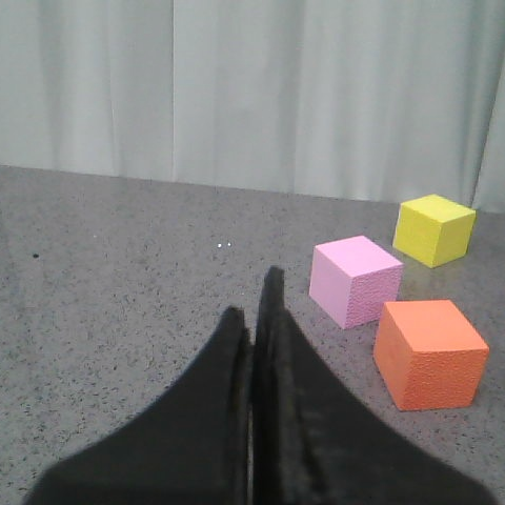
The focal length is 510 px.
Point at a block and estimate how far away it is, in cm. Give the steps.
Position in the image: (357, 276)
Endpoints: (323, 308), (378, 246)
Span in pixels = √((378 - 323)² + (308 - 246)²) = 83 px
Actual span ≈ 8.2 cm
Distance from the camera = focal length · actual span / span in pixels = 510 · 8.2 / 83 = 50.4 cm
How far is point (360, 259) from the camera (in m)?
0.488
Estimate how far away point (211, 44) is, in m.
0.702
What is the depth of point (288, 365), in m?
0.090
